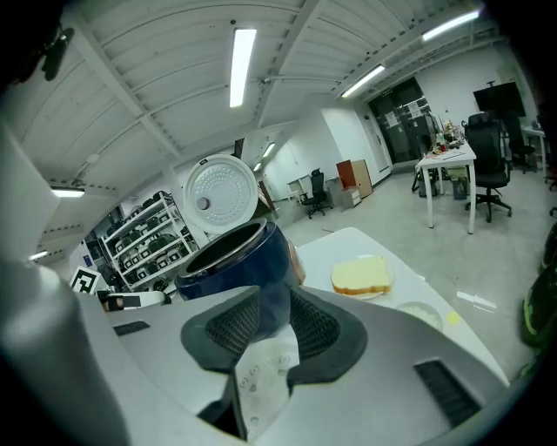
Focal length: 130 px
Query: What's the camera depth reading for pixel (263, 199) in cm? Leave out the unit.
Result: 517.1
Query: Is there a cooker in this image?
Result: Yes
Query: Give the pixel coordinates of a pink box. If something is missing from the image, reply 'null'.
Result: null
